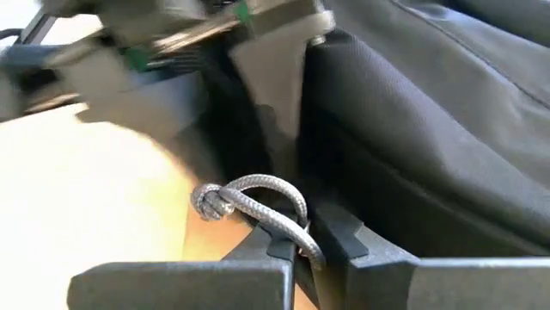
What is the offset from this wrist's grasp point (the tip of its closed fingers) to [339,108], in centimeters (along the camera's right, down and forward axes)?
(1.5, -3.7, 0.4)

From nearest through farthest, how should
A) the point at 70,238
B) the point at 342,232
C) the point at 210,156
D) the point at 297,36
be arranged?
the point at 342,232 → the point at 297,36 → the point at 210,156 → the point at 70,238

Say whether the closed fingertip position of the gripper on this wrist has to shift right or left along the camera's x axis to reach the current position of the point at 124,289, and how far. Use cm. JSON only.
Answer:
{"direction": "left", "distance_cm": 3.0}

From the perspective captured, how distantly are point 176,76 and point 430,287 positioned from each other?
0.344 ft

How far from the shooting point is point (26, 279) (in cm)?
14.5

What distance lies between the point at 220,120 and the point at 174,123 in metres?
0.019

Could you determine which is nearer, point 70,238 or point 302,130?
point 302,130

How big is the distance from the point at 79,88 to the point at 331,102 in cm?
9.4

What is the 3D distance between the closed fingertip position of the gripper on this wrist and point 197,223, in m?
0.091

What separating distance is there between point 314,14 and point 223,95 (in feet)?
0.155

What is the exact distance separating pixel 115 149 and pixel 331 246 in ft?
0.593

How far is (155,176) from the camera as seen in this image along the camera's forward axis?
187 millimetres

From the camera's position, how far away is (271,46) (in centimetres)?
9.7

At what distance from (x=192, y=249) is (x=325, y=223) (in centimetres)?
11.7

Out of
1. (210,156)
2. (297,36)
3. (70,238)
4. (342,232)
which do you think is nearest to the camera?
(342,232)

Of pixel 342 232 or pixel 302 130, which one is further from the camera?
pixel 302 130

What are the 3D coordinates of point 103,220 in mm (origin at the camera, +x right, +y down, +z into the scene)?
(-105, 39, 167)

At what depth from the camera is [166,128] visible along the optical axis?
0.113 meters

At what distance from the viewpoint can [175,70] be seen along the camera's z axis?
0.107 m

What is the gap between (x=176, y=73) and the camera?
10.8 cm

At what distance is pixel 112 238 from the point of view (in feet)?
0.530

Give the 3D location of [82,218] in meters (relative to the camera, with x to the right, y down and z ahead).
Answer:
(-0.117, 0.038, 0.166)

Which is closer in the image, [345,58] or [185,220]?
[345,58]

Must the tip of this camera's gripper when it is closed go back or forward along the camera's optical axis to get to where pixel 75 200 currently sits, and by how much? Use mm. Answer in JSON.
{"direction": "forward", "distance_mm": 62}

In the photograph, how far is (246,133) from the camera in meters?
0.119

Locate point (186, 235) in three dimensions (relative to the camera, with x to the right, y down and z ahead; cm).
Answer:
(-5.5, 4.9, 16.9)

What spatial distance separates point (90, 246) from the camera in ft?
0.518
